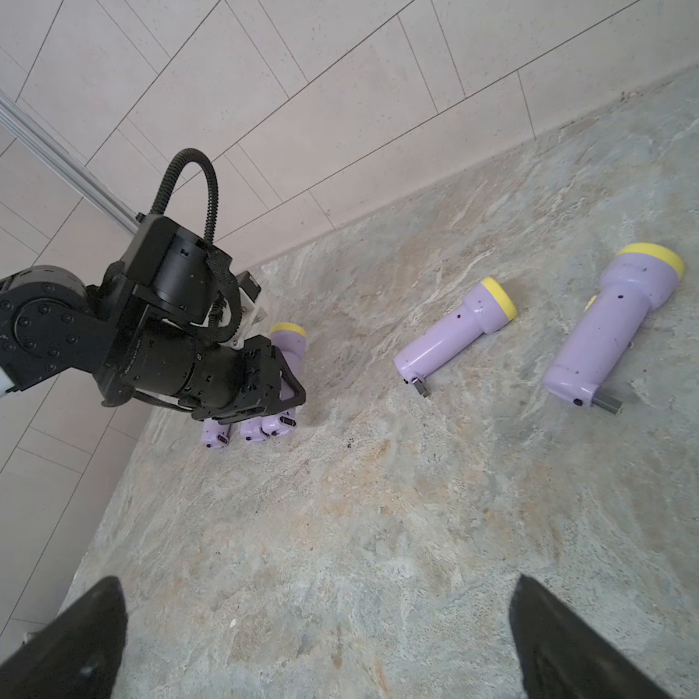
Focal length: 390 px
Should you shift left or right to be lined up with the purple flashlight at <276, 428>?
Left.
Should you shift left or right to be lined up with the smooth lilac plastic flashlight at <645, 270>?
Right.
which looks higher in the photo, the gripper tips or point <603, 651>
The gripper tips are higher in the photo.
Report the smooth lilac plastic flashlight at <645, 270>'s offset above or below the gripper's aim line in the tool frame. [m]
It's 0.021 m up in the gripper's frame.
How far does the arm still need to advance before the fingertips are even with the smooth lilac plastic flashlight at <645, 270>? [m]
The smooth lilac plastic flashlight at <645, 270>: 0.227 m.
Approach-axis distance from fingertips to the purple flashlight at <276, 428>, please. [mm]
Roughly 322 mm ahead of the tips.
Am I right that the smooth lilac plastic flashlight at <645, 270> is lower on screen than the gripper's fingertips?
No.
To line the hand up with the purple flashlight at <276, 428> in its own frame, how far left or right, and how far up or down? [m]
You'd move 0.044 m left and 0.175 m down.
